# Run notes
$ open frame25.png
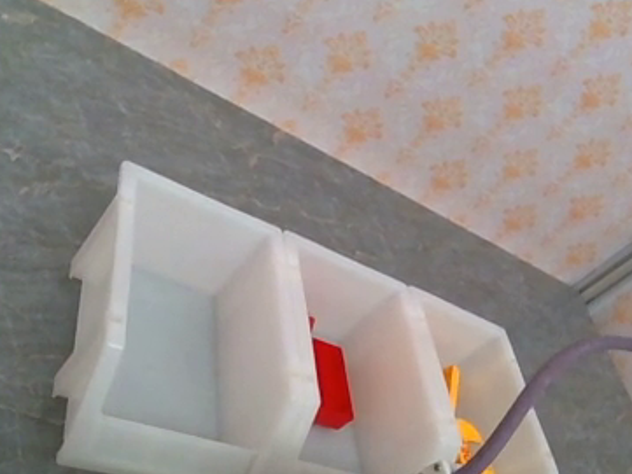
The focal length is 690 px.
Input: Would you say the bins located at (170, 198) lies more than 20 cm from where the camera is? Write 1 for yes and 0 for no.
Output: 1
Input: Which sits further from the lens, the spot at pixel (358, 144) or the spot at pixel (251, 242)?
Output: spot at pixel (358, 144)
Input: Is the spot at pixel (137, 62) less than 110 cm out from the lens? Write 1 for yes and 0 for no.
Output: 1
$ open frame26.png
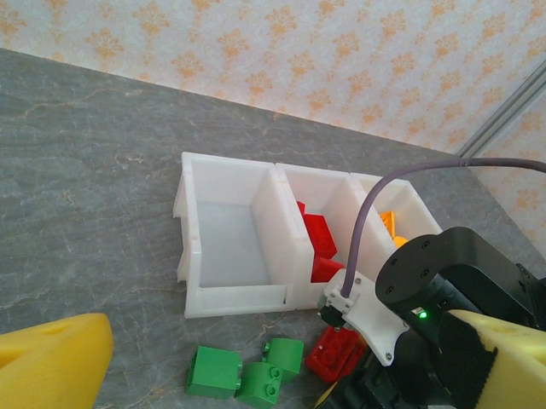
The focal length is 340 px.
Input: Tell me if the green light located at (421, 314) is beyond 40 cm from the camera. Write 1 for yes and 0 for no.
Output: 0
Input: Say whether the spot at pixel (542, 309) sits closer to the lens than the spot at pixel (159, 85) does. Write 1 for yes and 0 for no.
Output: 1
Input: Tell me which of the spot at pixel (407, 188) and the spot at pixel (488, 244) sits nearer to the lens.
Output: spot at pixel (488, 244)
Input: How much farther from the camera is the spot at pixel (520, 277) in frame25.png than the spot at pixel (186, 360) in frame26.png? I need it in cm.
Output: 60.7
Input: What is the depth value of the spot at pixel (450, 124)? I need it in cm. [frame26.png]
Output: 86.2
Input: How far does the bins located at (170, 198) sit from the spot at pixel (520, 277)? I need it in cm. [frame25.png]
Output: 61.4
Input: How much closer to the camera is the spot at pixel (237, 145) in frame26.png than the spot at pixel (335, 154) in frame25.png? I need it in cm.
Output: 24.3
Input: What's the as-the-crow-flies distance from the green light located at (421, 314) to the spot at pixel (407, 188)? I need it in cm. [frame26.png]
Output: 36.6
